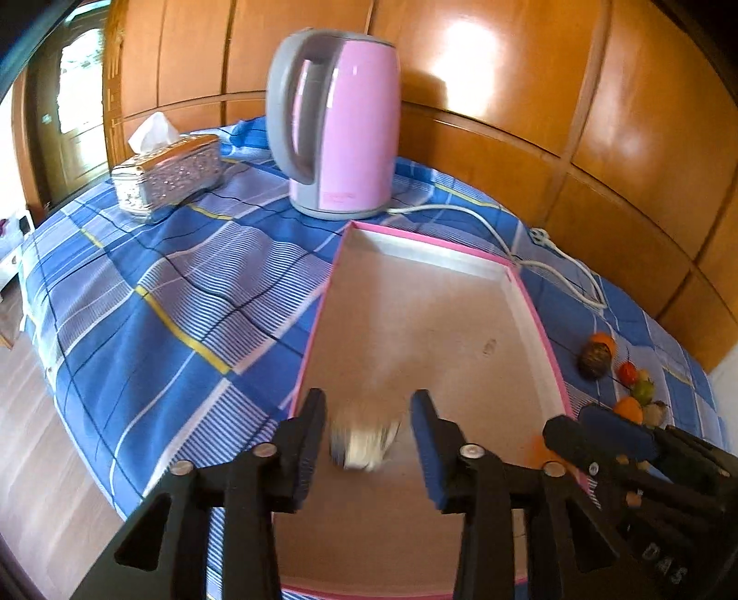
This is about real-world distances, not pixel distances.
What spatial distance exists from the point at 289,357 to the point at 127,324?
0.503ft

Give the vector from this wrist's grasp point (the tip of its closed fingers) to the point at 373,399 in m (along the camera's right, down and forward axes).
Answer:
(0.005, 0.015, 0.045)

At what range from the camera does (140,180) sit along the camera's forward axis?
0.253 m

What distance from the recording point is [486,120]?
0.349 m

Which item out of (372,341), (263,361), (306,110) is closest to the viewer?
(263,361)

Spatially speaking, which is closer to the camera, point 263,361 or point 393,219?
point 263,361

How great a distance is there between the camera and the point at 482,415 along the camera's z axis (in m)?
0.180

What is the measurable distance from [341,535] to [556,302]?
328 millimetres

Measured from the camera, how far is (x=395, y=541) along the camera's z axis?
0.117 m

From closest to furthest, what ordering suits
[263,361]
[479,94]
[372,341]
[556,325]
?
[263,361] → [372,341] → [556,325] → [479,94]

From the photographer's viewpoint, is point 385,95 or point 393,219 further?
point 393,219

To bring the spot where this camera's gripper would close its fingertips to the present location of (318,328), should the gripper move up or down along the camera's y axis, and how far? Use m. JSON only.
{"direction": "up", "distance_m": 0.030}

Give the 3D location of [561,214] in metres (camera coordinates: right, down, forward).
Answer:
(0.347, -0.189, 0.390)

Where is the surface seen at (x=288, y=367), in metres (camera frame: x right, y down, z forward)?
(-0.052, 0.032, 0.185)

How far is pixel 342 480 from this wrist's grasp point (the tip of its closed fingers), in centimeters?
5.4

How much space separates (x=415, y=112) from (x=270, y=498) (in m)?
0.534

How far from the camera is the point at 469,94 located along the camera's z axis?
33.0 cm

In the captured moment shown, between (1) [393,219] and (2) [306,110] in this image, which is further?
(1) [393,219]

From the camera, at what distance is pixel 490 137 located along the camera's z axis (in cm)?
36.6

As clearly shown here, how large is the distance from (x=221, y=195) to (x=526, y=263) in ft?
1.474

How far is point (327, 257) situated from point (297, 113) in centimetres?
17.2

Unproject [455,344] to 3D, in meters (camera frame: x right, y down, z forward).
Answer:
(0.072, 0.019, 0.222)

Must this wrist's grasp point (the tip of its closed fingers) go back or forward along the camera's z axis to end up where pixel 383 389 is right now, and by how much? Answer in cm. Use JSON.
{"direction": "forward", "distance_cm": 5.2}

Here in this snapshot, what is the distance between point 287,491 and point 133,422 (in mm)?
149

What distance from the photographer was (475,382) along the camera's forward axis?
19.9cm

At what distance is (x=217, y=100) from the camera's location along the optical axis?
479 millimetres

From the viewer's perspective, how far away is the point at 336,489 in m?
0.132
